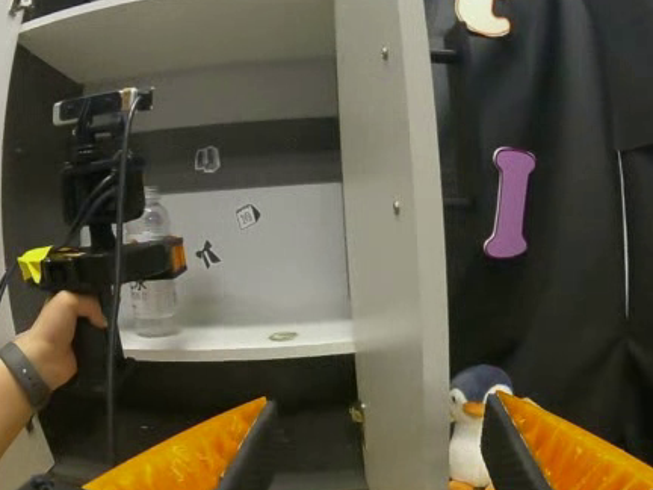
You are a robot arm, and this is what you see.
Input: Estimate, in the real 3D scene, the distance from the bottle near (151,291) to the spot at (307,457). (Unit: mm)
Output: Just about 325 mm.
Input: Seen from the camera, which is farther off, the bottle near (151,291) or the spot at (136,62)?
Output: the spot at (136,62)
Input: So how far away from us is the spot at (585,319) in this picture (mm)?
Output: I'd say 955 mm.
